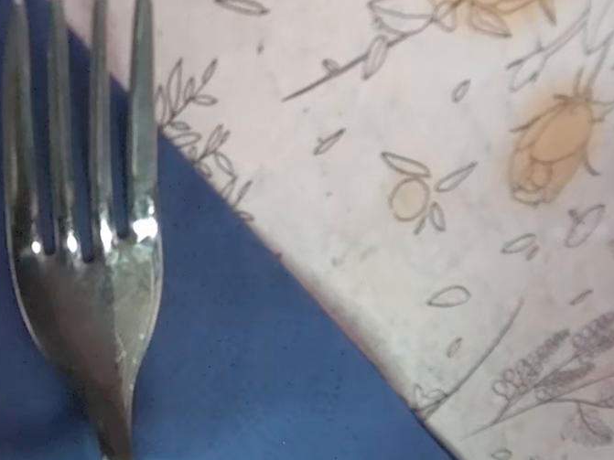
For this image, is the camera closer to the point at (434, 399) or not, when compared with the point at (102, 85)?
No
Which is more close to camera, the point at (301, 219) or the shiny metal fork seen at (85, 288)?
The shiny metal fork seen at (85, 288)
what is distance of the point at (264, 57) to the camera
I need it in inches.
Approx. 3.8in
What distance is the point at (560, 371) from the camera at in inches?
Approx. 6.3in
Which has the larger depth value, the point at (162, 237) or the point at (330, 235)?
The point at (330, 235)
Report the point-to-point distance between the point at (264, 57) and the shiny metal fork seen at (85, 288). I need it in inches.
Approx. 1.7in
